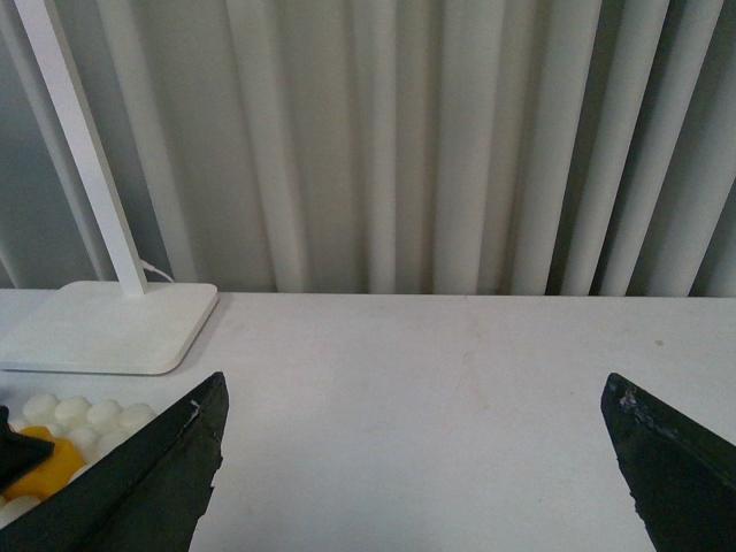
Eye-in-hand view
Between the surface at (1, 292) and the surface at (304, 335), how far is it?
About 43.3 cm.
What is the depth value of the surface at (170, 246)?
The depth is 63.0 cm.
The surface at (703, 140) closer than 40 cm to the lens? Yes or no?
No
